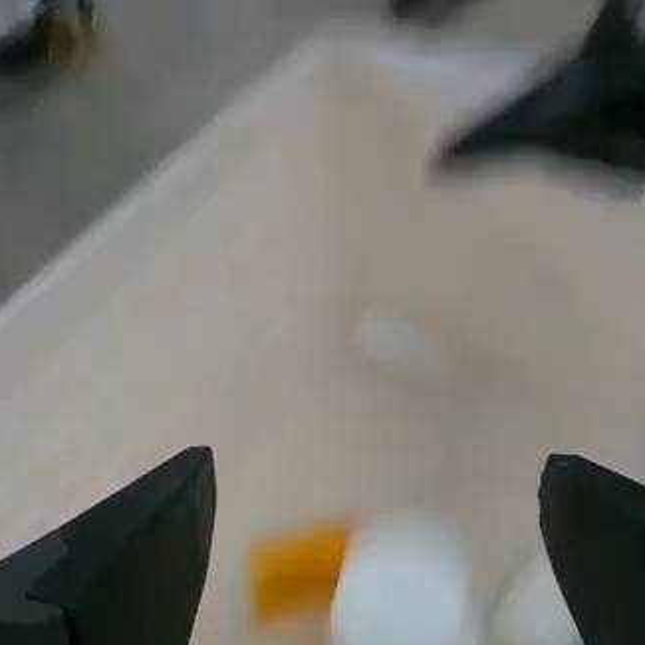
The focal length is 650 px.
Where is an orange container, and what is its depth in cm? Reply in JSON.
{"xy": [300, 564], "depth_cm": 35.4}
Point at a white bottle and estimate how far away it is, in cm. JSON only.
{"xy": [397, 600], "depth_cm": 23.7}
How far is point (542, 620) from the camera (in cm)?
33.3
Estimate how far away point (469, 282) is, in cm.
43.2
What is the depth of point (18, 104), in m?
2.438
